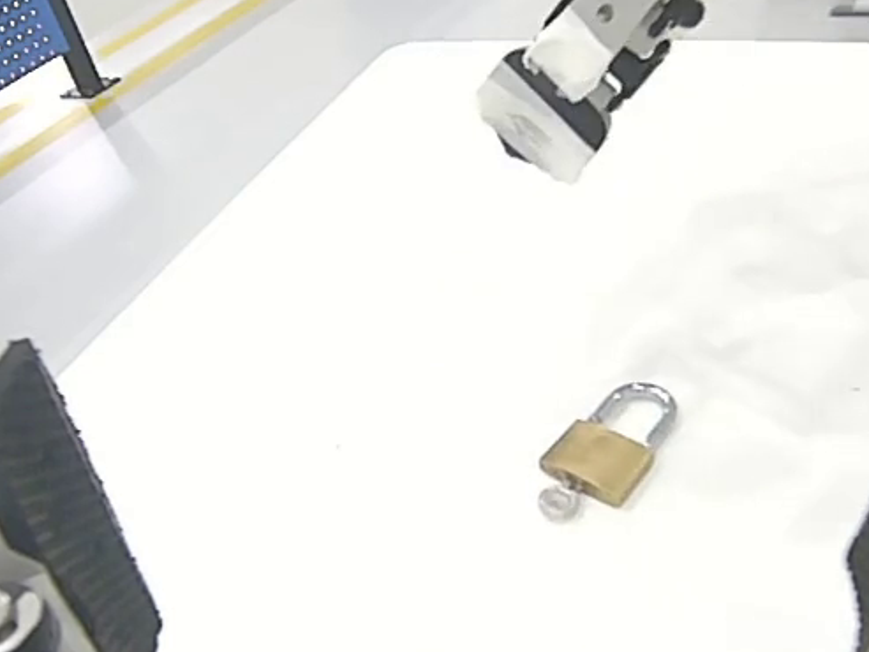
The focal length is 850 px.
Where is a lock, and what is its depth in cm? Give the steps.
Pixel: (593, 460)
Edges: (574, 422), (640, 484)
Size in the image = √((640 - 574)² + (484 - 422)²) = 91 px
Real size ≈ 4.4 cm
Distance = focal length × real size / size in the image = 850 × 4.4 / 91 = 41.1 cm
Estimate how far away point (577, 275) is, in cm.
52.2
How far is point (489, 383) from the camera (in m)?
0.459
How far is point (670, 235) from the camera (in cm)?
54.0
